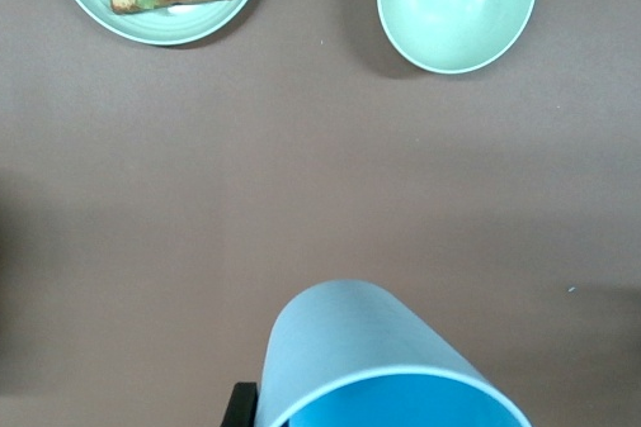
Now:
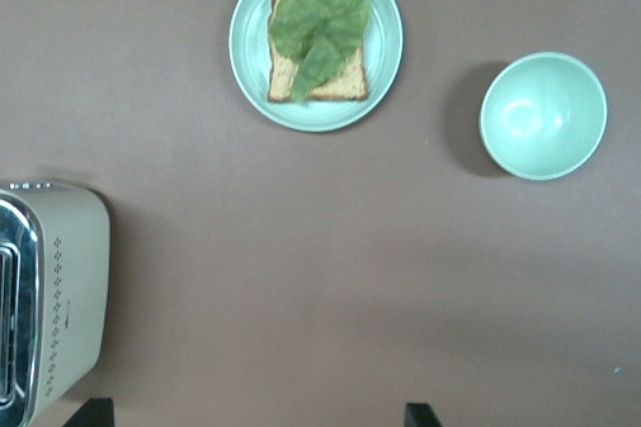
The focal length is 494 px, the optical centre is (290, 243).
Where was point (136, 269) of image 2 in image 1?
[3, 240]
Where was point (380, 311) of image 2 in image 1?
[294, 254]
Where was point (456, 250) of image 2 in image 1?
[374, 172]
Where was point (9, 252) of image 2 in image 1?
out of view
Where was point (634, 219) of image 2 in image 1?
[582, 111]
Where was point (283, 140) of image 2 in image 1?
[145, 60]
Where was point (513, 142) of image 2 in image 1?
[427, 29]
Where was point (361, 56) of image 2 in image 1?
out of view
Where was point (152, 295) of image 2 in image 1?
[29, 268]
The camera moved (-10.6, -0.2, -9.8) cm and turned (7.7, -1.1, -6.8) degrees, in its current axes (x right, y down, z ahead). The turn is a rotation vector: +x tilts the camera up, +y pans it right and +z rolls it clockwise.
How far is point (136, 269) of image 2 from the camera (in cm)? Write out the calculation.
Same point in image 1: (3, 240)
Lens distortion: small
Without the rotation = (3, 240) rotated by (-7.7, 1.1, 6.8) degrees = (13, 273)
Shift in x = 13 - 136 = -123 px
Pixels from centre = 13 - 290 = -277 px
Depth = (focal length * move right - pixels from centre * move ahead) / shift = (494 * (-10.6) - (-277) * (-9.8)) / (-123) = (-5236.4 - 2714.6) / (-123) = -7951 / (-123) = 64.6 cm
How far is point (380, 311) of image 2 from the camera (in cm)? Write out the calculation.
Same point in image 1: (294, 254)
Lens distortion: small
Without the rotation = (294, 254) rotated by (-7.7, 1.1, 6.8) degrees = (298, 322)
Shift in x = 298 - 380 = -82 px
Pixels from centre = 298 - 290 = 8 px
Depth = (focal length * move right - pixels from centre * move ahead) / shift = (494 * (-10.6) - 8 * (-9.8)) / (-82) = (-5236.4 - (-78.4)) / (-82) = -5158 / (-82) = 62.9 cm
